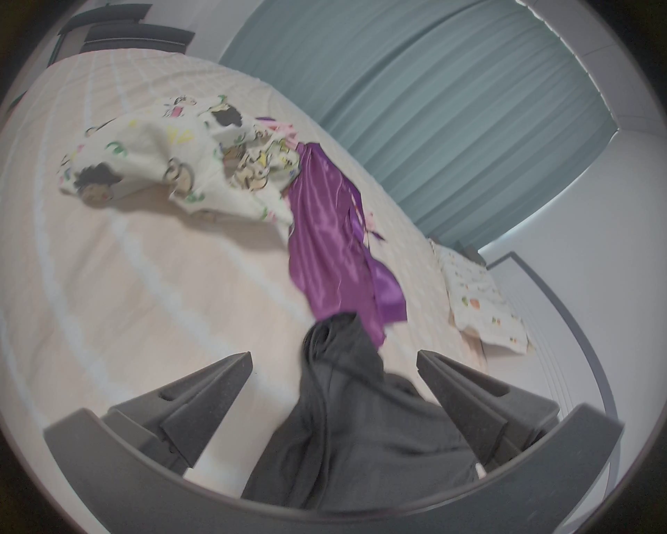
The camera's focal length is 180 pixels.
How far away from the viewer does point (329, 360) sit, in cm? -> 14.7 cm
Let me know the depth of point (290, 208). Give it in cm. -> 24.2 cm
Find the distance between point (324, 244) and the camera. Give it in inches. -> 8.4 in
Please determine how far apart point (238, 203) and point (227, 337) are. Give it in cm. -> 10.8 cm
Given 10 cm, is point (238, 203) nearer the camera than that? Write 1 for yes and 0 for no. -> 0
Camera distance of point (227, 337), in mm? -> 124 mm
